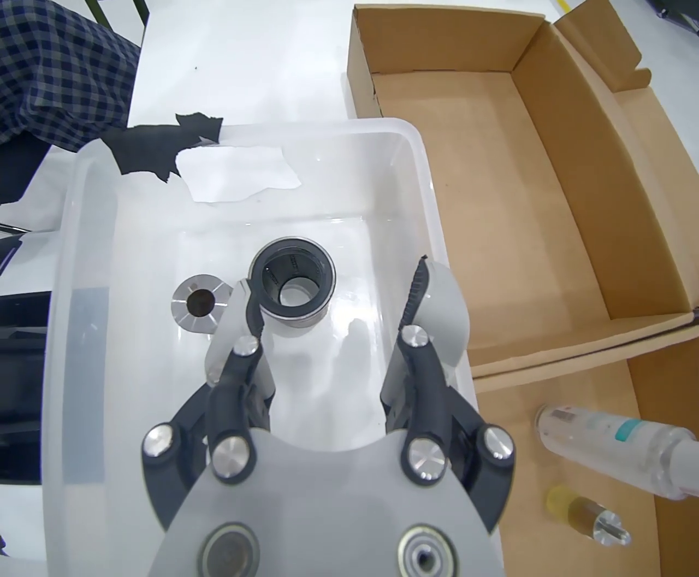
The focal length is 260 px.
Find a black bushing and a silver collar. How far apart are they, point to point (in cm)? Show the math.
Black bushing: pixel (292, 284), depth ≈ 21.5 cm
Silver collar: pixel (199, 308), depth ≈ 17.2 cm
Gap in the image plane ≈ 5.5 cm
Depth gap = 21.5 − 17.2 = 4.3 cm
Distance = √(gap in the image plane² + depth gap²) = √(5.5² + 4.3²) = 7.0 cm
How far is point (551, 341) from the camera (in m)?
0.19
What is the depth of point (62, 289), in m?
0.12
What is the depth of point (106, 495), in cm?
17.8
